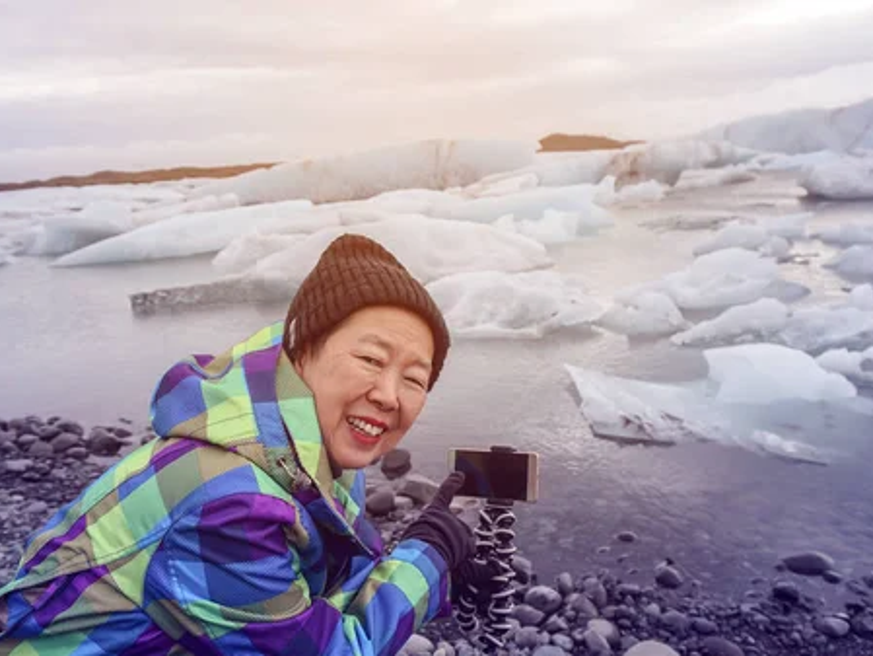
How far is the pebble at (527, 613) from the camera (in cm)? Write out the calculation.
Endpoints: (513, 608), (543, 621)
Actual span ≈ 7.9 cm
Span in the image = √((543 - 513)² + (621 - 608)²) = 33 px
Focal length ≈ 800 px
Depth = focal length × actual span / span in the image = 800 × 7.9 / 33 = 191.5 cm
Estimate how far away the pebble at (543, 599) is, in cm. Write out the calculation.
Endpoints: (527, 590), (559, 607)
Actual span ≈ 8.9 cm
Span in the image = √((559 - 527)² + (607 - 590)²) = 36 px
Depth = focal length × actual span / span in the image = 800 × 8.9 / 36 = 197.8 cm
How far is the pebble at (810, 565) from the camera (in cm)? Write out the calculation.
Endpoints: (779, 563), (834, 563)
Actual span ≈ 13.8 cm
Span in the image = 834 - 779 = 55 px
Depth = focal length × actual span / span in the image = 800 × 13.8 / 55 = 200.7 cm
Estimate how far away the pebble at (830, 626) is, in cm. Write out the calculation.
Endpoints: (815, 622), (849, 630)
Actual span ≈ 8.0 cm
Span in the image = √((849 - 815)² + (630 - 622)²) = 35 px
Depth = focal length × actual span / span in the image = 800 × 8.0 / 35 = 182.9 cm
